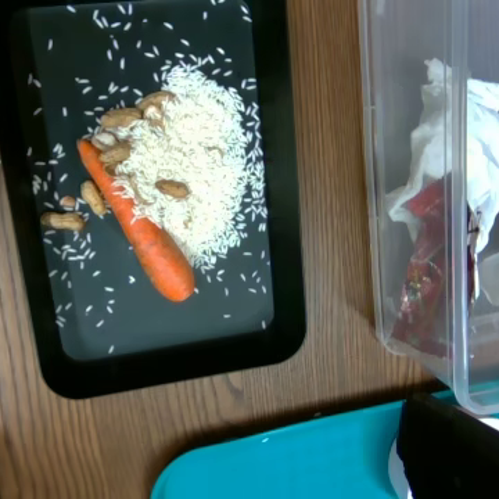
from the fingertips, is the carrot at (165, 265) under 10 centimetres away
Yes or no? no
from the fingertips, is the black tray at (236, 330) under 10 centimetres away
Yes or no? no
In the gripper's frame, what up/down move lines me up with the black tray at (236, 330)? down 14.1 centimetres
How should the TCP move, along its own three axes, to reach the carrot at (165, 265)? left 1.5 centimetres; down 7.4 centimetres; forward 20.5 centimetres
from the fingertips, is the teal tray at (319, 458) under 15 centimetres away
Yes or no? no
